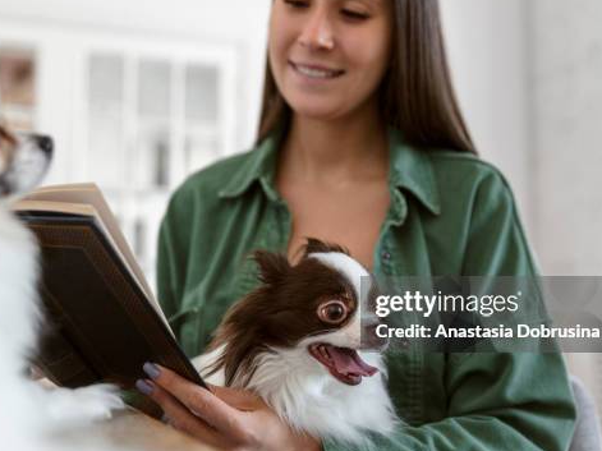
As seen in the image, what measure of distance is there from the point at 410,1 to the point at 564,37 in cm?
235

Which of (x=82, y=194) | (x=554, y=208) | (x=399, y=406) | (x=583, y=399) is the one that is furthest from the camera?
(x=554, y=208)

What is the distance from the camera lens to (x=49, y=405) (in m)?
0.47

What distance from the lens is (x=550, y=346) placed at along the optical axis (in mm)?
751

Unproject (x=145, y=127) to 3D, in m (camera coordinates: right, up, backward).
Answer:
(-0.61, 0.38, -3.06)

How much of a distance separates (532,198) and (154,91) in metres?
1.57

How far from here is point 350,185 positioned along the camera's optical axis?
0.85 m

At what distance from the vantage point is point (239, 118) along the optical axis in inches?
125

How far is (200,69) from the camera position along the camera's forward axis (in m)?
3.15

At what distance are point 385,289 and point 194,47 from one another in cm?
260

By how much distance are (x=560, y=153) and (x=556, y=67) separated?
0.35 m

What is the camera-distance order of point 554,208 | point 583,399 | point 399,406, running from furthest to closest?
point 554,208, point 583,399, point 399,406

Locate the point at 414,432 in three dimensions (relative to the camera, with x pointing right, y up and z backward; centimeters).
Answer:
(10, -18, -67)

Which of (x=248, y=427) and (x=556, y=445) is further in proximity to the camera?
(x=556, y=445)

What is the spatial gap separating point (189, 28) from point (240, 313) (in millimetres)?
2609

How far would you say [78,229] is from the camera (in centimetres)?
49

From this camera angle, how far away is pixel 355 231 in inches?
31.3

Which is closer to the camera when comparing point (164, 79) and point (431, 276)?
point (431, 276)

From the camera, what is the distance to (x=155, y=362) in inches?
22.3

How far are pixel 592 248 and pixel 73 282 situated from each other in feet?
7.99

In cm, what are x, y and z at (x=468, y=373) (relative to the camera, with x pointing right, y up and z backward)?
(16, -14, -75)

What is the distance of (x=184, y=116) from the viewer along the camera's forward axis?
3102 mm

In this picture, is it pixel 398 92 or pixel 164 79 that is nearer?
pixel 398 92
